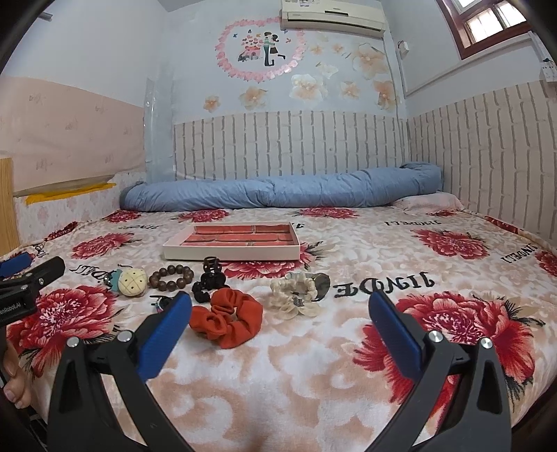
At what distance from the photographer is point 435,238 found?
556 millimetres

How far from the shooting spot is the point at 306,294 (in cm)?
33.9

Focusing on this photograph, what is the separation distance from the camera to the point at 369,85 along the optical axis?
4.189 ft

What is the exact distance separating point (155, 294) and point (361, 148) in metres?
1.54

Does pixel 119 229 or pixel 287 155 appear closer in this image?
pixel 119 229

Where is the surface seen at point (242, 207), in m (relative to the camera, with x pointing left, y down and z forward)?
(0.194, -0.110, 1.114)

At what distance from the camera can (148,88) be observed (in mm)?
1235

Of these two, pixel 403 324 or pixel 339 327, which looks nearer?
pixel 403 324

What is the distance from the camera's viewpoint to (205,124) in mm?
1409

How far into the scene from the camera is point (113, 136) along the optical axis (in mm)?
988

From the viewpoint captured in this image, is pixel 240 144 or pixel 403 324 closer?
pixel 403 324

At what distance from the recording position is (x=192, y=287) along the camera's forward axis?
344 mm

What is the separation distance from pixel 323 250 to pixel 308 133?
1.14 m

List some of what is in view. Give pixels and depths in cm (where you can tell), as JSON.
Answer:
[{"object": "floral blanket", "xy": [313, 364], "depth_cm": 18.7}, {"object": "orange scrunchie", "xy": [228, 318]}, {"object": "cream scrunchie", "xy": [296, 295]}]

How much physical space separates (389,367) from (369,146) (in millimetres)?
1559

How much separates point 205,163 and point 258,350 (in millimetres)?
1515

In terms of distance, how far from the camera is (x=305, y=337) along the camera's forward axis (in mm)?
233

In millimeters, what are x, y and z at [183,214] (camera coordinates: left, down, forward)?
(501, -72, 1049)
